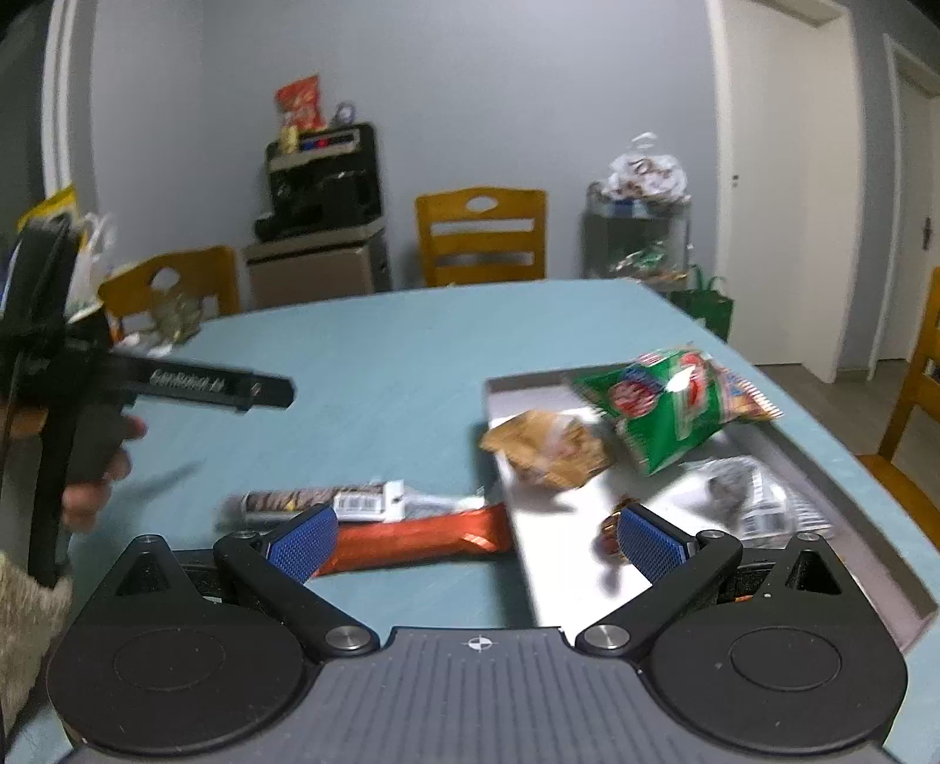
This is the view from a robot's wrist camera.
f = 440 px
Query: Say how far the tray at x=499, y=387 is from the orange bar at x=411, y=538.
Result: 151 millimetres
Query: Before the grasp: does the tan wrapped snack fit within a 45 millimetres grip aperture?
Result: No
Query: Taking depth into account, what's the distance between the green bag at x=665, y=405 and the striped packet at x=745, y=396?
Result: 67 millimetres
